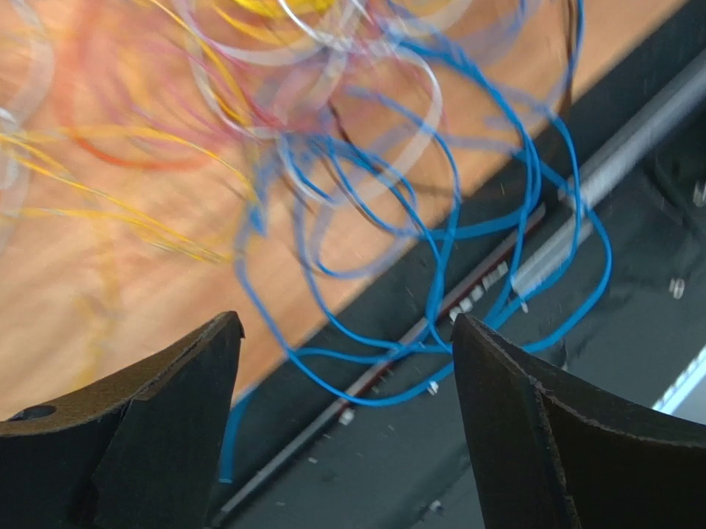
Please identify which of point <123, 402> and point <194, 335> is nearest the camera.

point <123, 402>

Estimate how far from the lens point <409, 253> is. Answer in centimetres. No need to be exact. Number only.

23

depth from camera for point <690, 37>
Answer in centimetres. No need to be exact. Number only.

28

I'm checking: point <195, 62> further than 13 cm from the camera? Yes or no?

Yes.

